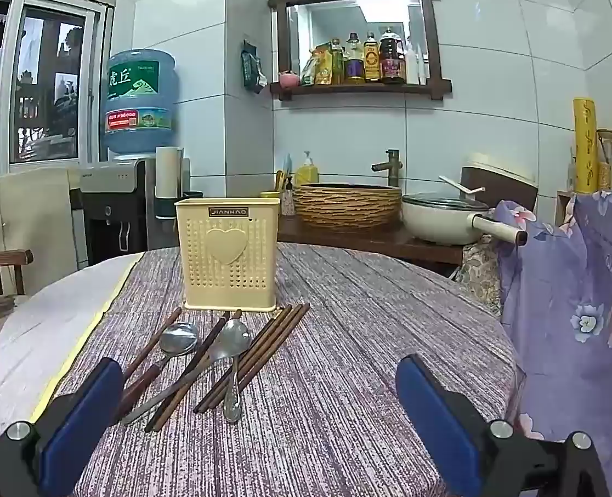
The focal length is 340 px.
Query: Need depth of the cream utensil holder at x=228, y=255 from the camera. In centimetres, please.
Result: 44.3 centimetres
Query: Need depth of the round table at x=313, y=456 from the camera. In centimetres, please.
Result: 21.3 centimetres
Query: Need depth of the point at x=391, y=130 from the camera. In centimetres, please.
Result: 130.2 centimetres
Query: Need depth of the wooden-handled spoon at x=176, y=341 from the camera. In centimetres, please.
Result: 33.8 centimetres
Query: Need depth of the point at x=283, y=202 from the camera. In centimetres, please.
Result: 136.0 centimetres
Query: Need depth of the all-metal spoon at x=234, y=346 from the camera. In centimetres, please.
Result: 34.8 centimetres
